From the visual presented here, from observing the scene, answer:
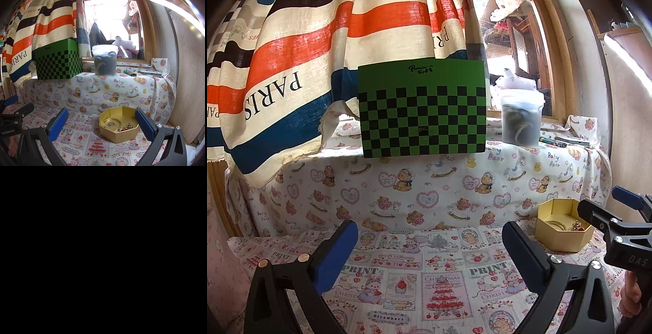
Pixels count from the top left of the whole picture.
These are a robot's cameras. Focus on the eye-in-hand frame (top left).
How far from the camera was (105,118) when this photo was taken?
245 millimetres

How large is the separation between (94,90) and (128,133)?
0.17 m

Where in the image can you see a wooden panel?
(189, 76)

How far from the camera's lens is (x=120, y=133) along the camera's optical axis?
145mm

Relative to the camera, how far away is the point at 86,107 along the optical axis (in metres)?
0.28

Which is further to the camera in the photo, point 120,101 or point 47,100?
point 47,100

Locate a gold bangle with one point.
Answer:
(115, 121)

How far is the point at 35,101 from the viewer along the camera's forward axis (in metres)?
0.32

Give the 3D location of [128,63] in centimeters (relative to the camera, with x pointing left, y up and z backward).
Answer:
(-11.9, 10.3, -33.0)

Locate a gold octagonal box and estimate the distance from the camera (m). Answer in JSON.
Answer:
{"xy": [119, 135], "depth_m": 0.146}

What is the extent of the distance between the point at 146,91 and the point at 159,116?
165 mm

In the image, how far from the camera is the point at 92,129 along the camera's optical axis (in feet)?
0.69

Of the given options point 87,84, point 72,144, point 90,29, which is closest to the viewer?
point 72,144

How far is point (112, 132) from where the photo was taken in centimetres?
15.0

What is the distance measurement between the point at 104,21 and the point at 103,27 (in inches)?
2.67

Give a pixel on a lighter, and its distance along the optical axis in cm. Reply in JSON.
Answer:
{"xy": [130, 73], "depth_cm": 26.0}

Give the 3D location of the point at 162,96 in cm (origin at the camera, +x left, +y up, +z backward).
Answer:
(-23.3, -4.0, -23.7)

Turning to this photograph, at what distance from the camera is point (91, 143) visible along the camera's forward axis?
0.16m

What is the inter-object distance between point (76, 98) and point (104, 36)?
0.67 metres

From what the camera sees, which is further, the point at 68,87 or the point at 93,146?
the point at 68,87

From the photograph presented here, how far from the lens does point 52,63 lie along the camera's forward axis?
0.22 m
